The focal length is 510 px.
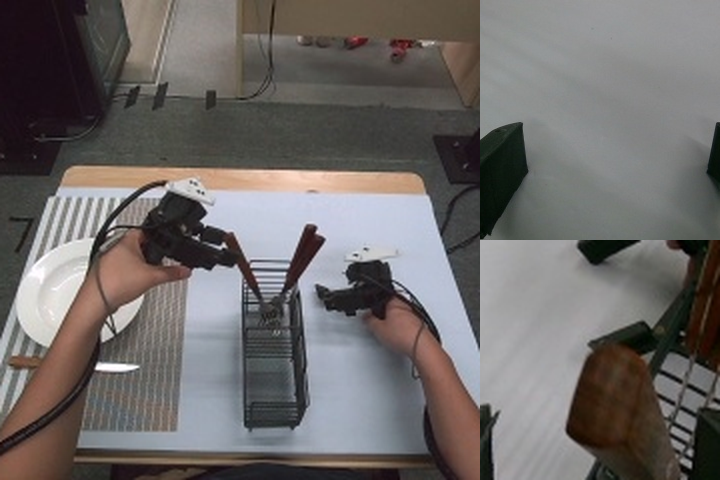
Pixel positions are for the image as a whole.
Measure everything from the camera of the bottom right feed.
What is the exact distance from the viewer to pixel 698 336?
7.68 inches

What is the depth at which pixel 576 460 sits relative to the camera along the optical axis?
292mm

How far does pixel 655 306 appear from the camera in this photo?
37.5 centimetres

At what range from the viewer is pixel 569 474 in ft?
0.938

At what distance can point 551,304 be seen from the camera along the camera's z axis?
0.353m

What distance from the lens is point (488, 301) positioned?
1.114ft

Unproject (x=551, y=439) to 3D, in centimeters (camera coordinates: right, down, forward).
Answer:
(-2.9, 4.7, 29.6)

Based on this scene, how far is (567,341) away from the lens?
339mm

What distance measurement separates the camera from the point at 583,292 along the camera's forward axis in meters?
0.365

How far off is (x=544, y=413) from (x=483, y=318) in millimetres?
79

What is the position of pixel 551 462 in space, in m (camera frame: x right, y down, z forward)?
(-0.029, 0.060, 0.288)

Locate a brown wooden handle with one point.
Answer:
(623, 422)
